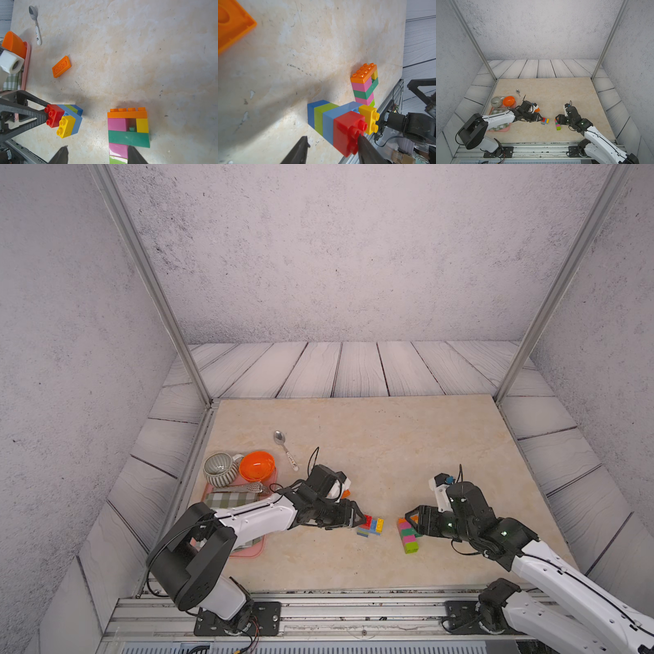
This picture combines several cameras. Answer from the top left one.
the lego letter at (128, 137) L/R of the gripper ... right
remaining stroke from the gripper tips to the lego letter at (128, 137) ... 4.4 centimeters
